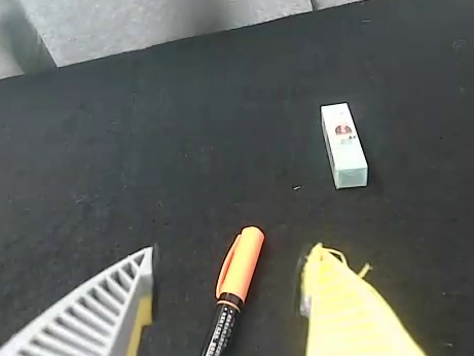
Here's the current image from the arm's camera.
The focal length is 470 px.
Planning a pinch grasp on the eraser: how wide is it, in cm? 1.8 centimeters.
How far back from the lens is the marker, in cm? 23.1 centimeters.
Say the depth of the eraser. [cm] 25.6 centimeters.
